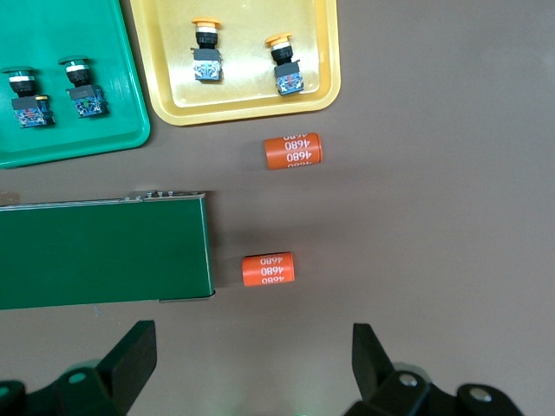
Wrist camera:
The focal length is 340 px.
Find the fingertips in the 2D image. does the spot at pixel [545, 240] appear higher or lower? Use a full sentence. In the 2D image, the spot at pixel [545, 240] appears higher than the fingertips.
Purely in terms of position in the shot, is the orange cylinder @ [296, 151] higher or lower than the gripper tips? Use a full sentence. In the shot, the orange cylinder @ [296, 151] appears higher than the gripper tips.
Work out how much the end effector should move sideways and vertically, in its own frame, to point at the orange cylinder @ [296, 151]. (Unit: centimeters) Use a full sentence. To line the gripper up with the orange cylinder @ [296, 151] in its own frame, it should move 3.7cm to the right and 10.5cm up.
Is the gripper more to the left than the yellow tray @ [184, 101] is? nope
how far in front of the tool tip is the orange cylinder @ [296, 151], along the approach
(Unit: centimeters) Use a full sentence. Moving straight along its axis, the tool tip reaches the level of the orange cylinder @ [296, 151] after 33.0cm.
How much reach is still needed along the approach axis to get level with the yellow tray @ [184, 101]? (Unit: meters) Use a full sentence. Only counting the approach direction, the yellow tray @ [184, 101] is forward of the fingertip plane by 0.350m.
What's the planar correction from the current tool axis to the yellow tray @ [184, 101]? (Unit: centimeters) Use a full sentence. To line the gripper up with the yellow tray @ [184, 101] in its own frame, it should move 12.6cm to the left and 17.8cm up.
